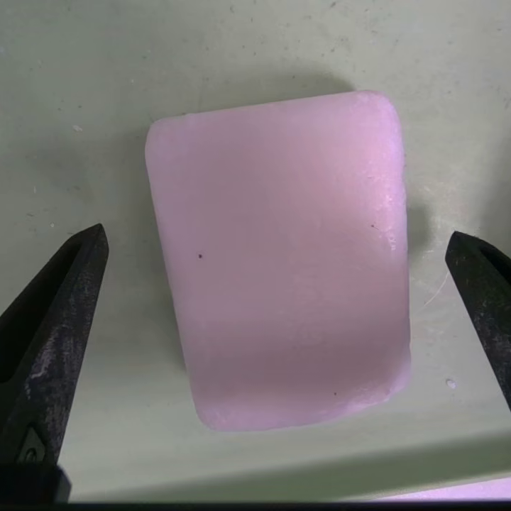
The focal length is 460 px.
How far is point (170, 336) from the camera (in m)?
0.14
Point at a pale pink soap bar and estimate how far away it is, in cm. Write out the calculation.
Pixel: (283, 262)
Edges: (267, 103), (311, 423)
Apparent span = sqrt((311 - 267)^2 + (423 - 103)^2) = 323 px
True span ≈ 8.2 cm
Depth = focal length * true span / apparent span = 460 * 8.2 / 323 = 11.7 cm
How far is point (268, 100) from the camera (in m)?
0.12
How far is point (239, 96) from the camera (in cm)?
12.4
